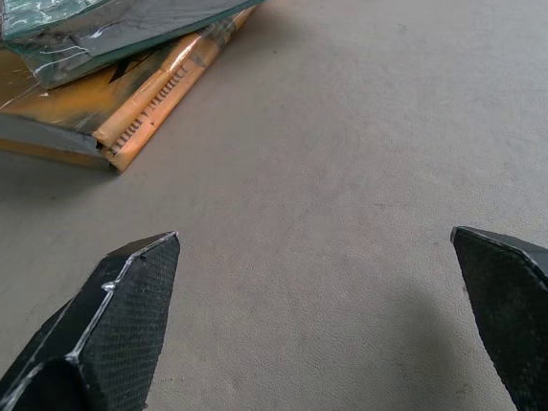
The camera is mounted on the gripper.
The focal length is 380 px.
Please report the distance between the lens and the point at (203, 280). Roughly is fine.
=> 12 cm.
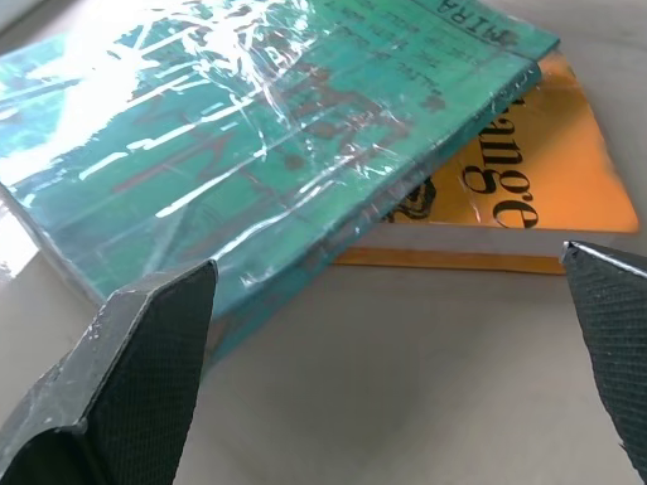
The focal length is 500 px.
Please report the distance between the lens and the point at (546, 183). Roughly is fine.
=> 18 cm.
